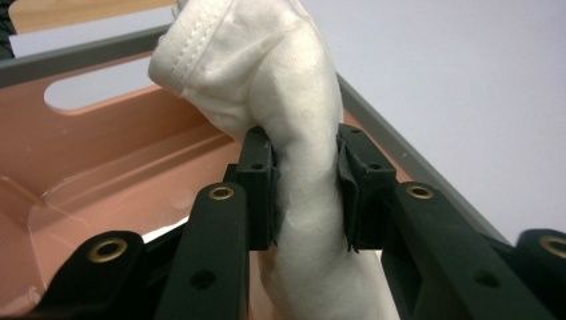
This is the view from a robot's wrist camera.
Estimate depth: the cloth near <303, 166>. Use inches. ~3.7in
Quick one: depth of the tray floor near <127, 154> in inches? ~8.3in
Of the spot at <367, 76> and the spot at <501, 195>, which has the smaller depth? the spot at <501, 195>
